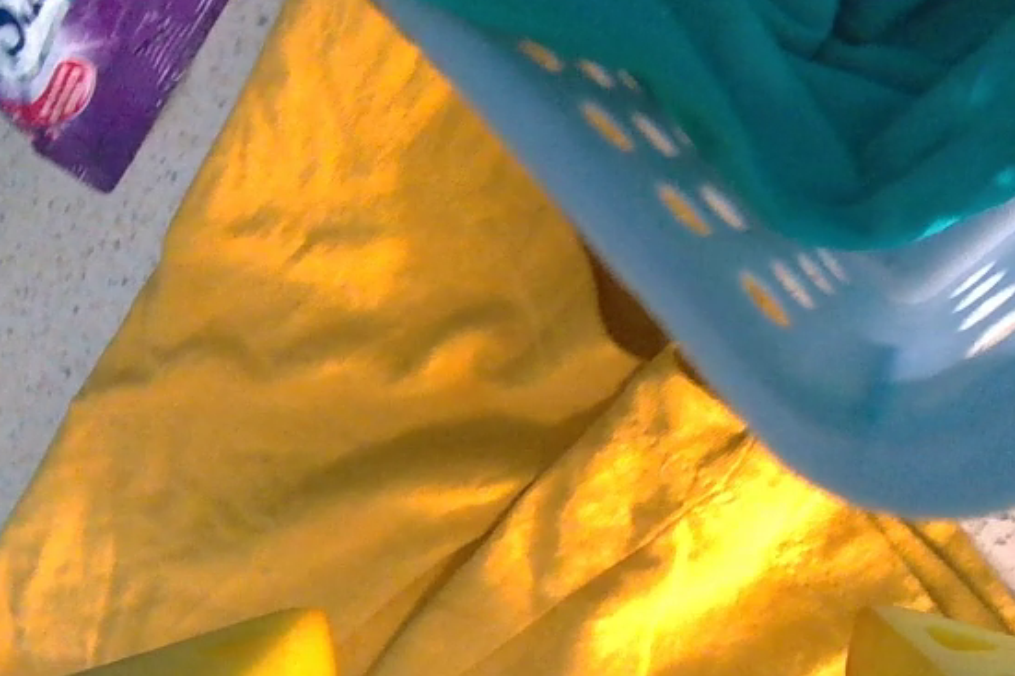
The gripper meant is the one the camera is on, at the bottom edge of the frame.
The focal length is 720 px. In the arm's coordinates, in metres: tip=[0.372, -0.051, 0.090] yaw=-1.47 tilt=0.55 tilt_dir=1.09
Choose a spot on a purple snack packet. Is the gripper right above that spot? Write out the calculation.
Purple snack packet: pixel (98, 39)
Spot straight below the gripper: (741, 484)
Offset right in the image ≈ -0.191 m
Offset up in the image ≈ 0.115 m
Image right, in the arm's axes = (cos(yaw), sin(yaw)) = (cos(-1.47), sin(-1.47)) = (0.101, -0.995)
Image up, in the arm's axes = (-sin(yaw), cos(yaw)) = (0.995, 0.101)
Move = offset right × image right + offset up × image up = -0.191 × (0.101, -0.995) + 0.115 × (0.995, 0.101) = (0.095, 0.202) m
New position = tip + move = (0.372, -0.051) + (0.095, 0.202) = (0.467, 0.151) m
Distance to move = √(0.095² + 0.202²) = 0.223 m
Lined up (within 0.02 m)? 0.223 ≥ 0.02, so no
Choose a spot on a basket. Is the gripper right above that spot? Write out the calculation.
Basket: pixel (872, 371)
Spot straight below the gripper: (741, 484)
Offset right in the image ≈ 0.030 m
Offset up in the image ≈ 0.035 m
Image right, in the arm's axes = (cos(yaw), sin(yaw)) = (cos(-1.47), sin(-1.47)) = (0.101, -0.995)
Image up, in the arm's axes = (-sin(yaw), cos(yaw)) = (0.995, 0.101)
Move = offset right × image right + offset up × image up = 0.030 × (0.101, -0.995) + 0.035 × (0.995, 0.101) = (0.038, -0.026) m
New position = tip + move = (0.372, -0.051) + (0.038, -0.026) = (0.410, -0.077) m
Distance to move = √(0.038² + (-0.026)²) = 0.046 m
Lined up (within 0.02 m)? 0.046 ≥ 0.02, so no
